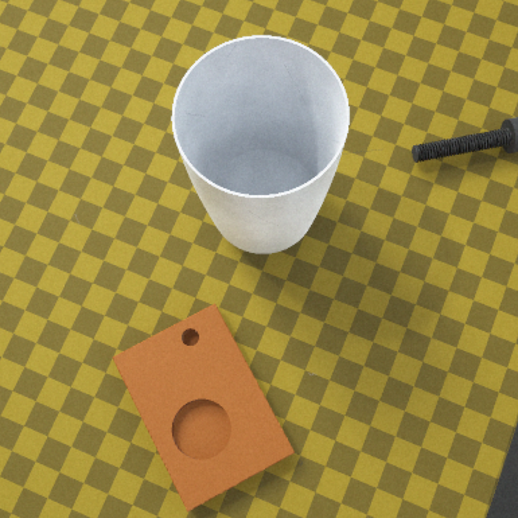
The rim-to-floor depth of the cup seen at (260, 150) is 9.3 centimeters.
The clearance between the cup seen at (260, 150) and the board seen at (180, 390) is 3.4 centimeters.
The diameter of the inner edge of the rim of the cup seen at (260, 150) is 7.1 centimeters.
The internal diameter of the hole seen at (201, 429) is 3.1 centimeters.
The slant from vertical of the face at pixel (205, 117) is 4 deg.
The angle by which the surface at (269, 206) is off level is 89 deg.
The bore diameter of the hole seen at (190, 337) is 0.9 centimeters.
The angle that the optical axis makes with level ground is 73 deg.
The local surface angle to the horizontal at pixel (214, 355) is 0 deg.
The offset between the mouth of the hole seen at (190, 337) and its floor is 0.7 centimeters.
